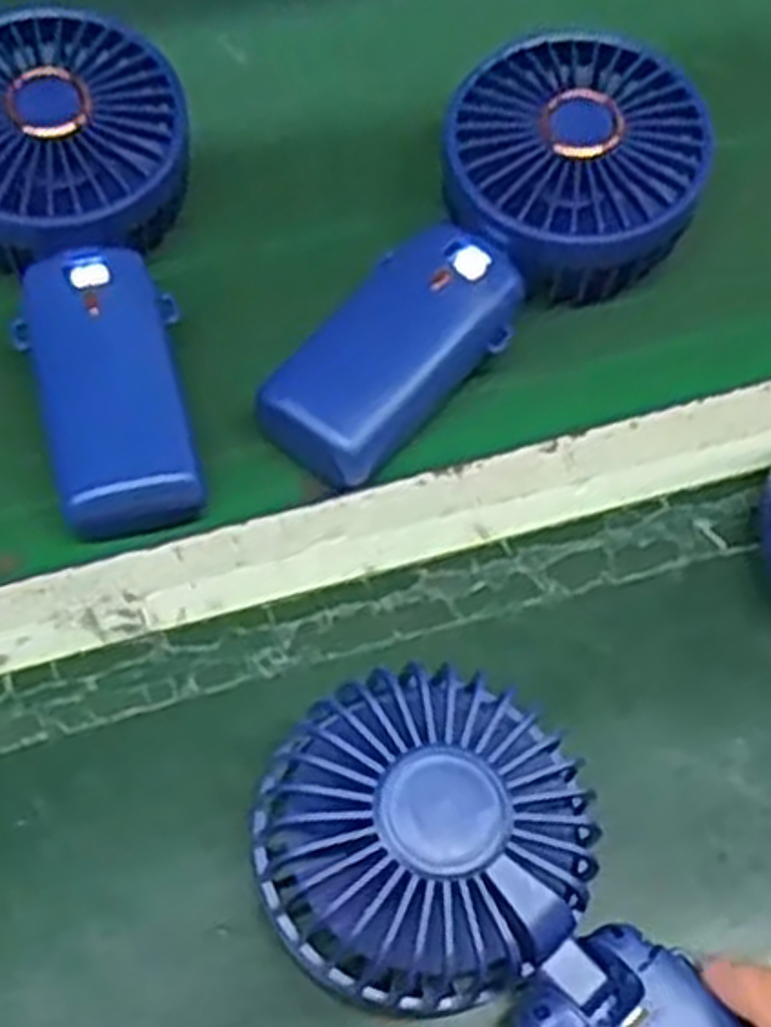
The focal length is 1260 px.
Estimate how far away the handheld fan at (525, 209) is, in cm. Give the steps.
Edges: (643, 44), (344, 492)
Actual span ≈ 17.8 cm
Apparent span = √((643 - 344)² + (492 - 44)²) = 539 px
Depth = focal length × actual span / apparent span = 1260 × 17.8 / 539 = 41.6 cm
